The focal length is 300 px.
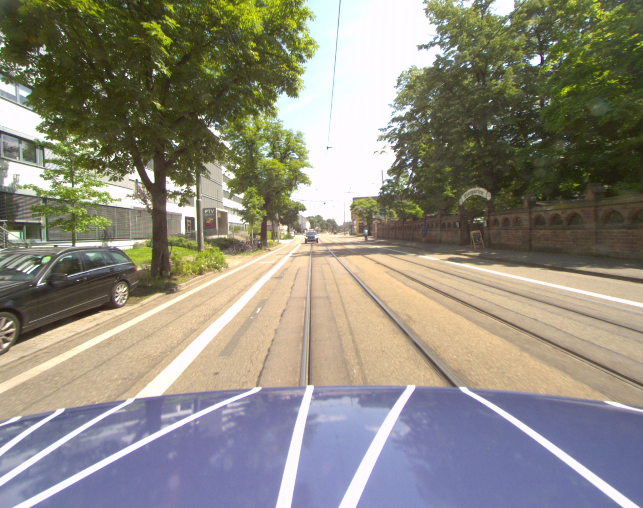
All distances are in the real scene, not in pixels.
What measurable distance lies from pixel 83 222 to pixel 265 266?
975cm

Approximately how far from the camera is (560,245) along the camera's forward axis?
13616mm

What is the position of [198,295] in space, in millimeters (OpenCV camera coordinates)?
(-3535, 1158, 8477)

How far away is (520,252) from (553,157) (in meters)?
5.54

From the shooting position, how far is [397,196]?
43.9 m

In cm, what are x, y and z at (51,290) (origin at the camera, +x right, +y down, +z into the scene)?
(-449, 61, 483)

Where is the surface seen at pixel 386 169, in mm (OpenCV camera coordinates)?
(9651, -12644, 44404)

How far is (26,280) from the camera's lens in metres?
4.81

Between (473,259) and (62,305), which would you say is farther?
(473,259)

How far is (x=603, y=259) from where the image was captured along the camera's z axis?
1165 cm

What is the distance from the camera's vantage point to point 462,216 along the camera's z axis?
22.2m

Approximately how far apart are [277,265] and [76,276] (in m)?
9.86

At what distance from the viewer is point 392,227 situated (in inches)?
1651

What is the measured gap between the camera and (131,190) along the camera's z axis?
24.4 metres

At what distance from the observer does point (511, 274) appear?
33.6ft

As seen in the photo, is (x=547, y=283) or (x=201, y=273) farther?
(x=201, y=273)

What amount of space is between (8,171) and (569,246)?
26.7 m

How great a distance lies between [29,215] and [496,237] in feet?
88.9

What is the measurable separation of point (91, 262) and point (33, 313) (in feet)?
5.46

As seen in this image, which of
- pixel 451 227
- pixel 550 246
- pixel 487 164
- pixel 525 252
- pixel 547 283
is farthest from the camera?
pixel 451 227

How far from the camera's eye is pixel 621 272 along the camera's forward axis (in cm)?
945

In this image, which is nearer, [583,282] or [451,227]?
[583,282]

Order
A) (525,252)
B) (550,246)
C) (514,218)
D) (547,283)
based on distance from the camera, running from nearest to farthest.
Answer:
1. (547,283)
2. (550,246)
3. (525,252)
4. (514,218)
